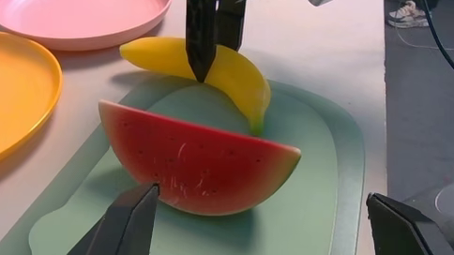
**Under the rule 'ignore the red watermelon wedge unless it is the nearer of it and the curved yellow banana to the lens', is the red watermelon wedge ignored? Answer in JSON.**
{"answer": "no"}

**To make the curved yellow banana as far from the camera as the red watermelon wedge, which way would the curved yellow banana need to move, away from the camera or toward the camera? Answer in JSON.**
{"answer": "toward the camera"}

